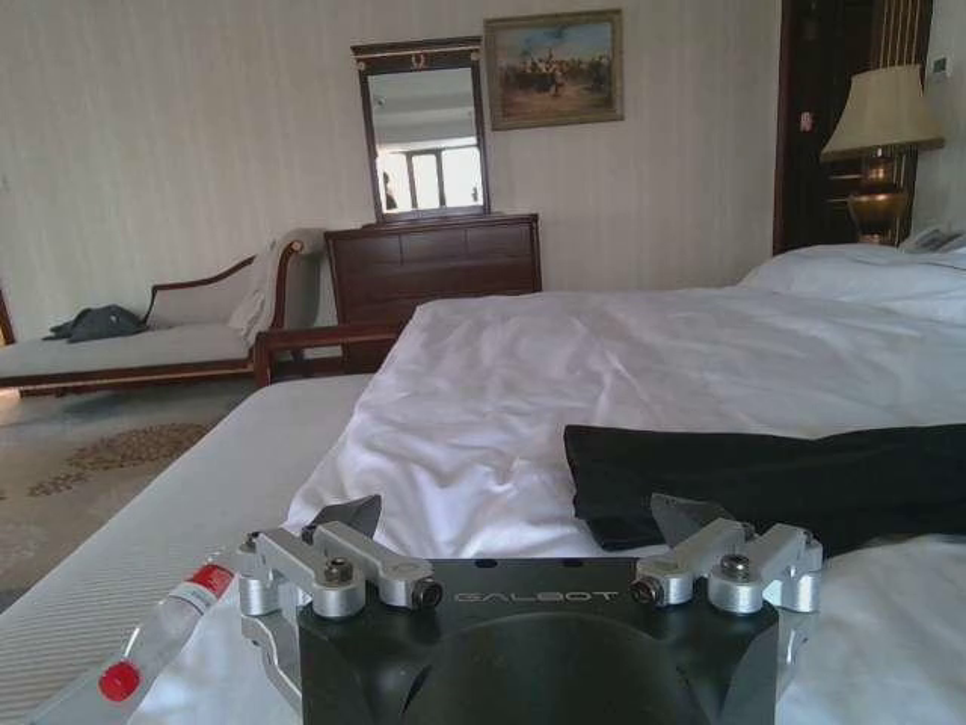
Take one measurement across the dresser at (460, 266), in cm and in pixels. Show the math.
Real span ≈ 113.0 cm
Edge pixels: (333, 278), (537, 259)
Apparent span = √((537 − 333)² + (278 − 259)²) = 205 px
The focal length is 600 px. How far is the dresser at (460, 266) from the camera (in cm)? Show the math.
Distance = focal length × real span ÷ apparent span = 600 × 113.0 ÷ 205 = 330.7 cm
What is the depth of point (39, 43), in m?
3.36
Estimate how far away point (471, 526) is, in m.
0.51
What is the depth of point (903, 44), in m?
2.58
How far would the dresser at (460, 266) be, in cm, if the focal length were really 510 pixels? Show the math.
Distance = focal length × real span ÷ apparent span = 510 × 113.0 ÷ 205 = 281.1 cm
